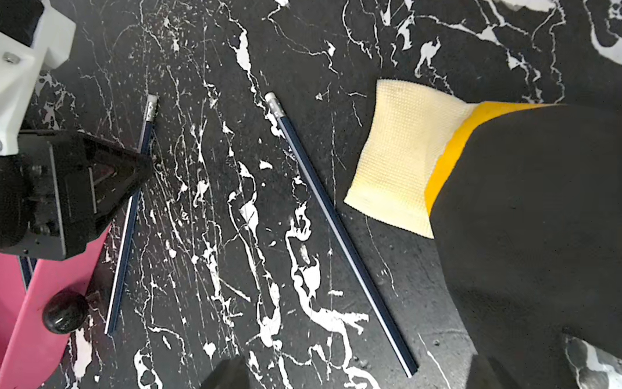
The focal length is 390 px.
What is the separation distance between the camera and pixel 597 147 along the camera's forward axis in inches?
6.02

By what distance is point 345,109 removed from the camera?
0.246 meters

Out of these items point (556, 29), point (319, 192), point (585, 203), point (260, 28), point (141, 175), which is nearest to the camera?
point (585, 203)

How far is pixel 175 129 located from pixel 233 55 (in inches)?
2.98

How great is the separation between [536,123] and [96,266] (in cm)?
36.7

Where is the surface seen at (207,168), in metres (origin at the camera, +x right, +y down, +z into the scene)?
(-0.076, -0.020, 0.308)

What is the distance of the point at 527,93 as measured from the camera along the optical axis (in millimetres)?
190

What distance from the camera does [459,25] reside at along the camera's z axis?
0.206 metres

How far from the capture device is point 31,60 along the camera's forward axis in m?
0.232

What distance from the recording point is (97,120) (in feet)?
1.222

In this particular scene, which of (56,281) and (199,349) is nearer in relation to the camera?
(199,349)

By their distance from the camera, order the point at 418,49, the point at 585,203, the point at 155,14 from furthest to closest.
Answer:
the point at 155,14, the point at 418,49, the point at 585,203

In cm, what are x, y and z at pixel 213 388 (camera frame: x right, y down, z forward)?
(-1.9, 3.5, 8.5)

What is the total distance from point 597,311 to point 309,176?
0.167m

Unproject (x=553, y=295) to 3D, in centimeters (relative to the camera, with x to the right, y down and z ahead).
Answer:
(10.8, 4.2, 16.6)

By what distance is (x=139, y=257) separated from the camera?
13.68 inches

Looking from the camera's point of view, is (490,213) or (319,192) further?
(319,192)

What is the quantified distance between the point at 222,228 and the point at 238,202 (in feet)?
0.074

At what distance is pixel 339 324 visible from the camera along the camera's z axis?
0.255 meters

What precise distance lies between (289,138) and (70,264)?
220 millimetres

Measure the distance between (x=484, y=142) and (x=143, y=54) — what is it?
0.289m

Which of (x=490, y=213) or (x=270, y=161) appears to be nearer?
(x=490, y=213)

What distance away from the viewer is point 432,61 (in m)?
0.215
